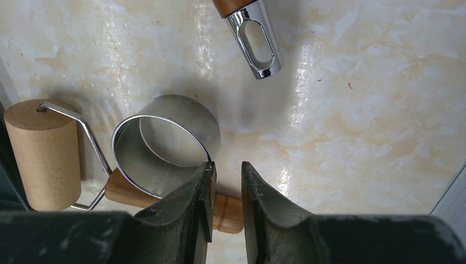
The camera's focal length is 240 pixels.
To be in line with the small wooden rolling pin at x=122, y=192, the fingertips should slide 84 millimetres to the left.
